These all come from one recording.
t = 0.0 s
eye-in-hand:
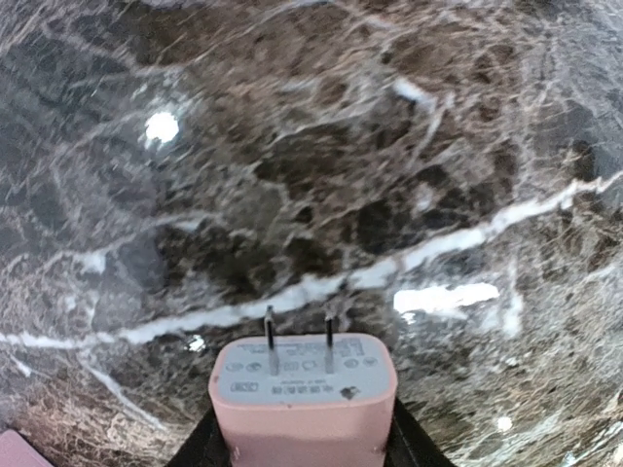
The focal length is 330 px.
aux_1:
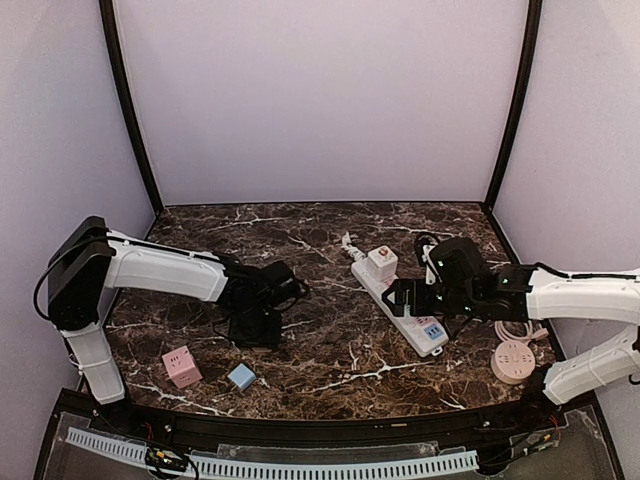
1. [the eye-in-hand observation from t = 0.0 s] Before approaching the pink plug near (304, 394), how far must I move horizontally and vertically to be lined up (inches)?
left: 0.1 inches and up: 1.1 inches
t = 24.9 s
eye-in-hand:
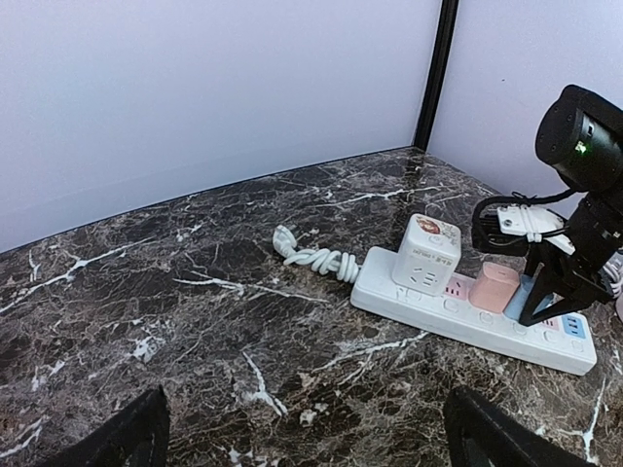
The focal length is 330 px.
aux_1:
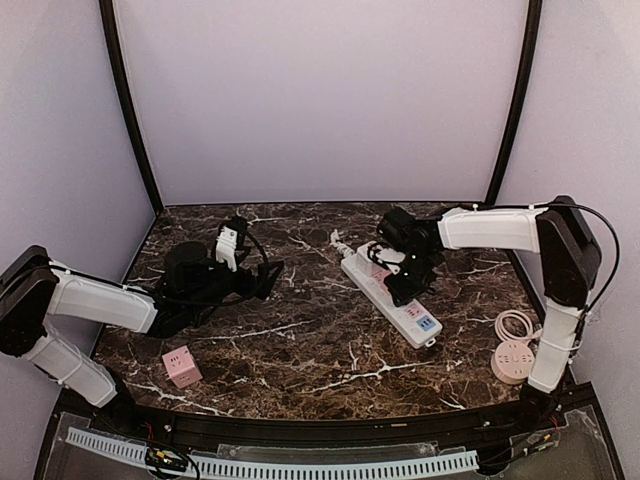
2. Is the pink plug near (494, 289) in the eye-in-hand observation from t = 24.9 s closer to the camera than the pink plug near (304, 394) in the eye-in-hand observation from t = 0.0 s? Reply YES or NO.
NO
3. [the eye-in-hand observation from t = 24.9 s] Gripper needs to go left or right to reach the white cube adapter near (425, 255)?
right
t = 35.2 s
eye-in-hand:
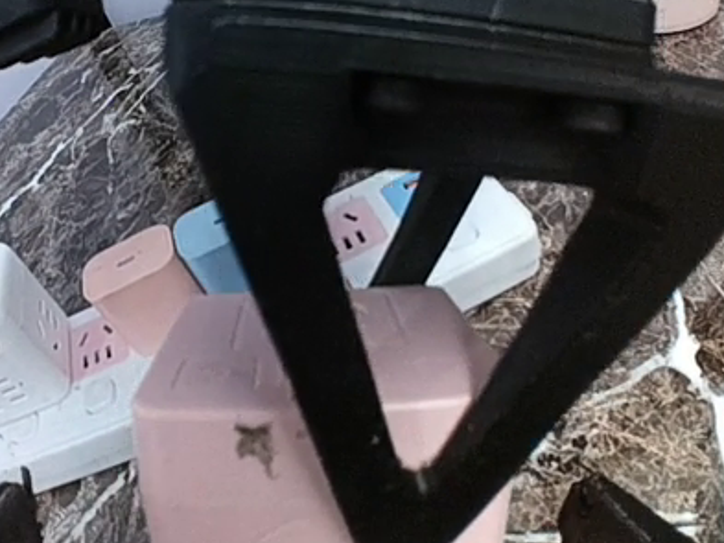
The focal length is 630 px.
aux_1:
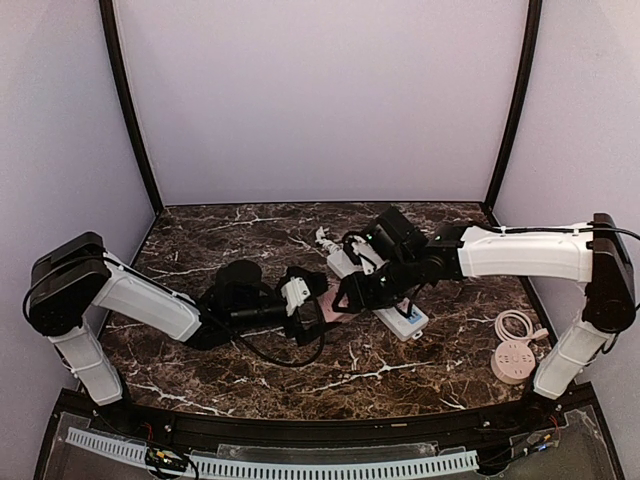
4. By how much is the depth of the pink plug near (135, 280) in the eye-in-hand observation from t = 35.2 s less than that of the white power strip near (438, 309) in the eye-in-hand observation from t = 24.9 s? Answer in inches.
2.9 inches
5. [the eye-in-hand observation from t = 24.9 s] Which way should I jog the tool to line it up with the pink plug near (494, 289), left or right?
right
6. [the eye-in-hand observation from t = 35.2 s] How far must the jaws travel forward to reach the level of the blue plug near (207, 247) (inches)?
about 5.8 inches
